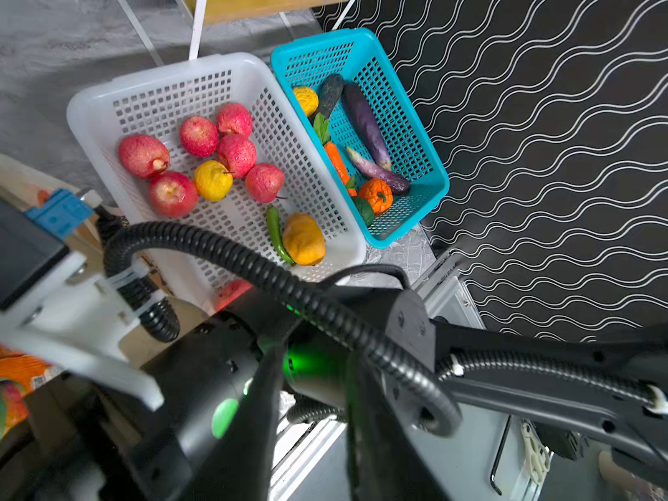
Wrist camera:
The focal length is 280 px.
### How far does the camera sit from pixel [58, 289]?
0.094 meters

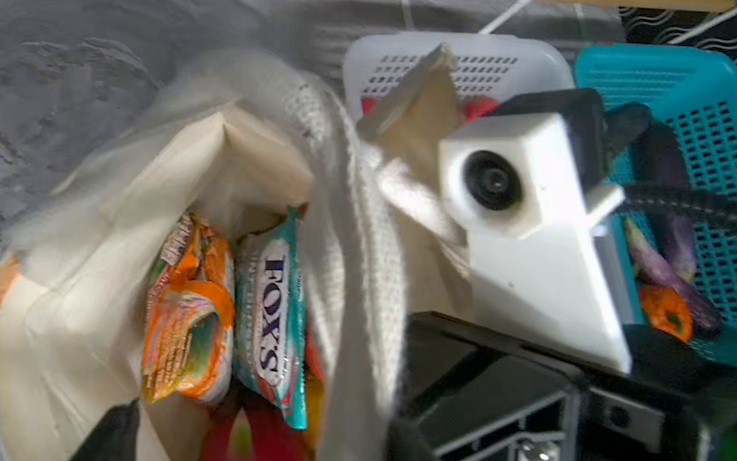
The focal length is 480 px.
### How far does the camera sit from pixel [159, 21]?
0.477 meters

